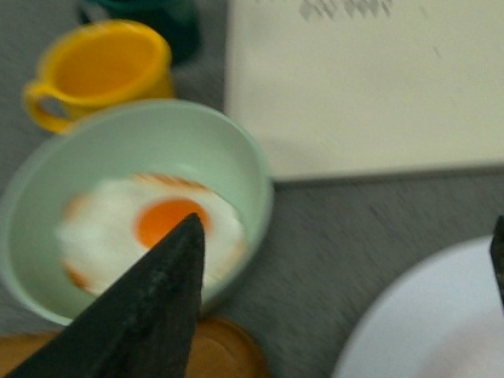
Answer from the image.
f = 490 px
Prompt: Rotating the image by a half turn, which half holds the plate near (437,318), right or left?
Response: left

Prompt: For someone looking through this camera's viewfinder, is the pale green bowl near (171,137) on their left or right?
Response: left

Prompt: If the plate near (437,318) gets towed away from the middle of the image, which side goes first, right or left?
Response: right

